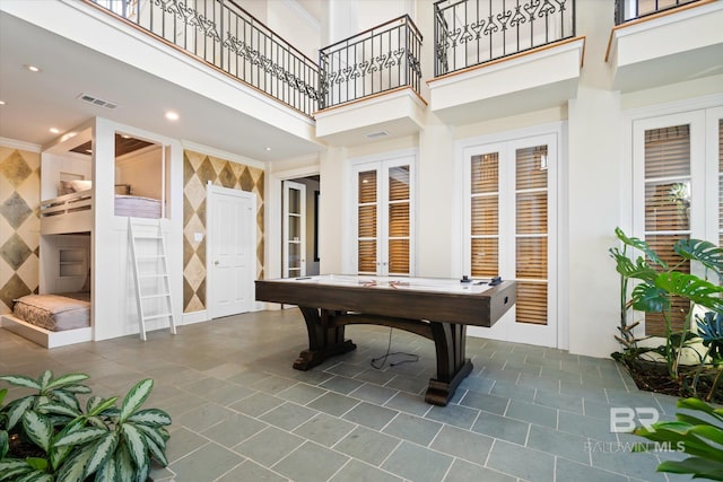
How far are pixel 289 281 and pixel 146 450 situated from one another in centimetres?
164

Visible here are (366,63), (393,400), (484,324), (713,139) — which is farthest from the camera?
(366,63)

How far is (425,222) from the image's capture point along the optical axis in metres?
4.57

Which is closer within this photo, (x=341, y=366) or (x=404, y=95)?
(x=341, y=366)

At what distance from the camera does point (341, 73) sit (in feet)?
17.0

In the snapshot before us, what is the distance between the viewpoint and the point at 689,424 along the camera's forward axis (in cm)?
92

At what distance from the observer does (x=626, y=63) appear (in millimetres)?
2957

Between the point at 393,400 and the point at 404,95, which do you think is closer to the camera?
the point at 393,400

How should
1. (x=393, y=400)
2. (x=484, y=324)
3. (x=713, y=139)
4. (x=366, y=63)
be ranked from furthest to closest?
(x=366, y=63) → (x=713, y=139) → (x=393, y=400) → (x=484, y=324)

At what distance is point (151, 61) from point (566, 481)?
175 inches

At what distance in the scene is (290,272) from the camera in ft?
21.9

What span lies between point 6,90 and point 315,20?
5320 millimetres

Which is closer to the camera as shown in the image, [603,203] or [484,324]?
[484,324]

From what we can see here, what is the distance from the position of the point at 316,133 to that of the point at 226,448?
4162 mm

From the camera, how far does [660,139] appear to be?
3.37m

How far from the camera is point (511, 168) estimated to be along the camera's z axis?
13.6 ft

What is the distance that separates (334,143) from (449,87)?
2036mm

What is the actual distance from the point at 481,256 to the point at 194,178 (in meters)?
4.56

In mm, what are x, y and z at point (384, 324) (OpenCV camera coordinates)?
(203, 731, 2904)

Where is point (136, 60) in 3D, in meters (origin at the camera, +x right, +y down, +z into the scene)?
(-2.05, -1.65, 3.02)

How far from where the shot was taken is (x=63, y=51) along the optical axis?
9.13 ft

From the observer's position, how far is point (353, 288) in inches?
102

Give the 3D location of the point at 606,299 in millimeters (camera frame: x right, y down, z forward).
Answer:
(2579, 619, 3500)
